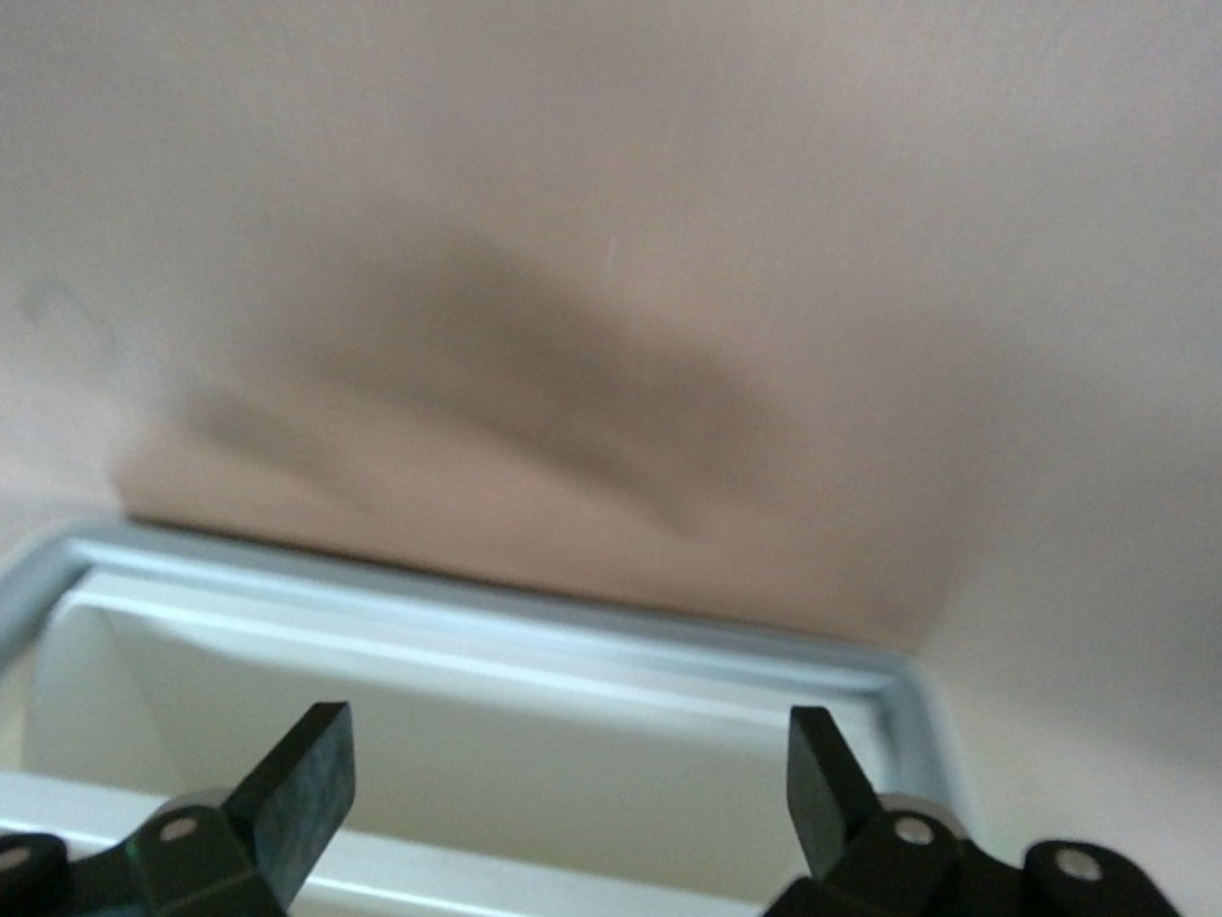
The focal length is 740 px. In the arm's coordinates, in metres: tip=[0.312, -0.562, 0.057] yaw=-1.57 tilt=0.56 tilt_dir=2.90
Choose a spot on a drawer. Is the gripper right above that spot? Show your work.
Drawer: at (497, 660)
Where the gripper would land: (614, 540)
Gap right in the picture ≈ -0.032 m
Gap up in the picture ≈ -0.029 m
Picture right, in the arm's axes = (cos(yaw), sin(yaw)) = (cos(-1.57), sin(-1.57)) = (0.001, -1.000)
Picture up, in the arm's axes = (-sin(yaw), cos(yaw)) = (1.000, 0.001)
Move = gap right × picture right + gap up × picture up = -0.032 × (0.001, -1.000) + (-0.029) × (1.000, 0.001) = (-0.029, 0.032) m
Target = tip + move = (0.312, -0.562) + (-0.029, 0.032) = (0.283, -0.530) m
Length of the move = √((-0.029)² + 0.032²) = 0.043 m
Lined up (within 0.02 m)? 0.043 ≥ 0.02, so no
